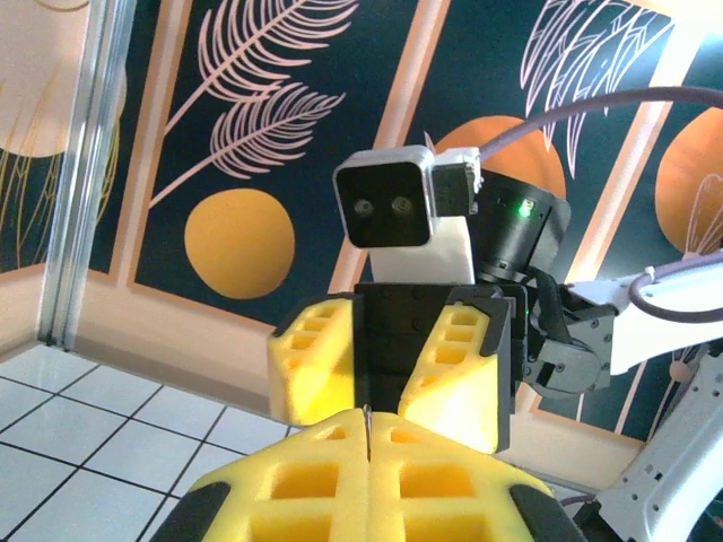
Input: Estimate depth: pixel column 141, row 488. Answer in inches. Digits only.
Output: 19.0
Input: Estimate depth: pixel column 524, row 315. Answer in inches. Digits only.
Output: 8.0
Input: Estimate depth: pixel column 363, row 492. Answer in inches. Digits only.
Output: 2.5
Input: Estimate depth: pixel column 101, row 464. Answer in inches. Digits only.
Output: 19.4
